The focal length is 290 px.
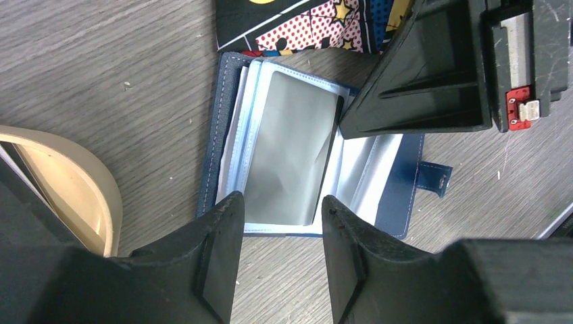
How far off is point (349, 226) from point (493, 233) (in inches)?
10.27

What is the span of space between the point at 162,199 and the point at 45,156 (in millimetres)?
56

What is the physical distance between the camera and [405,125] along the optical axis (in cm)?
16.8

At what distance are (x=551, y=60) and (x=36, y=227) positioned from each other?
223mm

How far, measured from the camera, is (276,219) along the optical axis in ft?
0.596

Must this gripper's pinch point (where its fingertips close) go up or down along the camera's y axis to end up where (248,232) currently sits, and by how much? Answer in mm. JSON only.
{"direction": "down", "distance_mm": 24}

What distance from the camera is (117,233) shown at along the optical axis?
0.129m

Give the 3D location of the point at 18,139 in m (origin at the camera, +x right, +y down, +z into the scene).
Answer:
(-0.090, -0.008, 0.097)

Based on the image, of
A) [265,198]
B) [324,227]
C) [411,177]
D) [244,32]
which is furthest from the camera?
[411,177]

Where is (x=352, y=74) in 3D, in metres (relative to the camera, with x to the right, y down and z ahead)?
(0.044, -0.059, 0.192)

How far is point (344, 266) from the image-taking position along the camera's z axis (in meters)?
0.088

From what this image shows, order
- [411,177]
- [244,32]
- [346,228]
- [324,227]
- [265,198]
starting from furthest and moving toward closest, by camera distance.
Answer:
1. [411,177]
2. [265,198]
3. [244,32]
4. [324,227]
5. [346,228]

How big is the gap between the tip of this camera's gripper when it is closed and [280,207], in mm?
34

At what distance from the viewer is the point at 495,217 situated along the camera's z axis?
0.276 meters

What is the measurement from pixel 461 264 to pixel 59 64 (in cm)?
17.0

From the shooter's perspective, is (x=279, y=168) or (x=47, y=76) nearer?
(x=47, y=76)

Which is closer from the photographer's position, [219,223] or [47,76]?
[219,223]

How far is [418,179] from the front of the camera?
0.225 metres

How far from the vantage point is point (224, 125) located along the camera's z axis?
16.4cm

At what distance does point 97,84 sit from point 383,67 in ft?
0.470

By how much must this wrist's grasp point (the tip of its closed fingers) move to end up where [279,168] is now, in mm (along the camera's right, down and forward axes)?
(-2, -15, 28)

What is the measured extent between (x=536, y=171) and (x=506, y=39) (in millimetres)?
249

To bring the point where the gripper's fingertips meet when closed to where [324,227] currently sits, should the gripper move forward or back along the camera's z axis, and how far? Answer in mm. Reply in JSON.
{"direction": "back", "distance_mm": 20}

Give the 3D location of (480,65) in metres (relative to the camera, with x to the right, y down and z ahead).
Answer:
(0.085, -0.043, 0.126)

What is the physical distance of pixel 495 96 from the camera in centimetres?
12.8

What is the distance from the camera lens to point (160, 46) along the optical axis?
0.148m

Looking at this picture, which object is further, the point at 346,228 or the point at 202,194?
the point at 202,194
